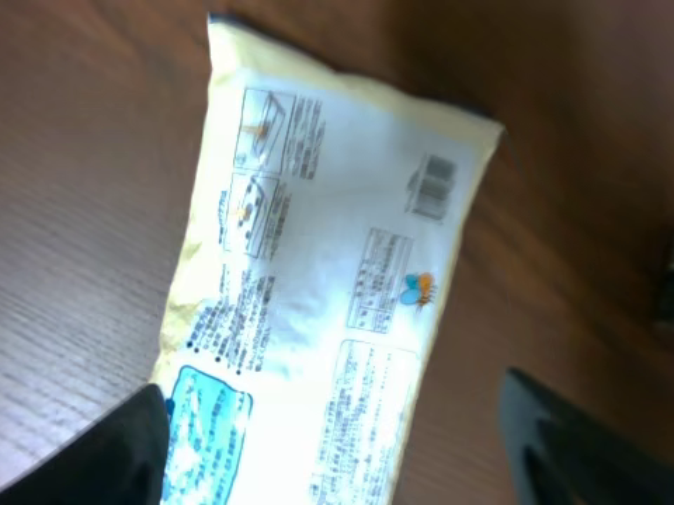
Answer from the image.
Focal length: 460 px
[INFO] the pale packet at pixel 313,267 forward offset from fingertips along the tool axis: 10.1cm
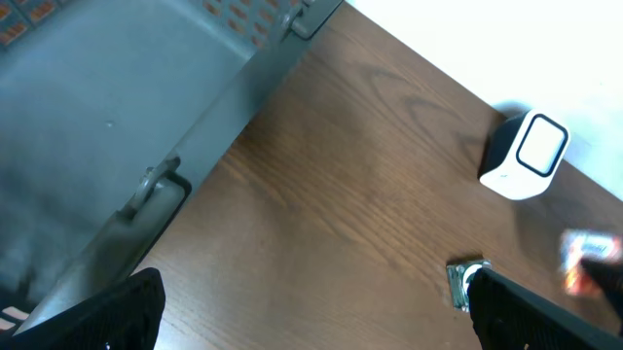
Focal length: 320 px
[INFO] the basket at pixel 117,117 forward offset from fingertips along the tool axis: 29.2cm
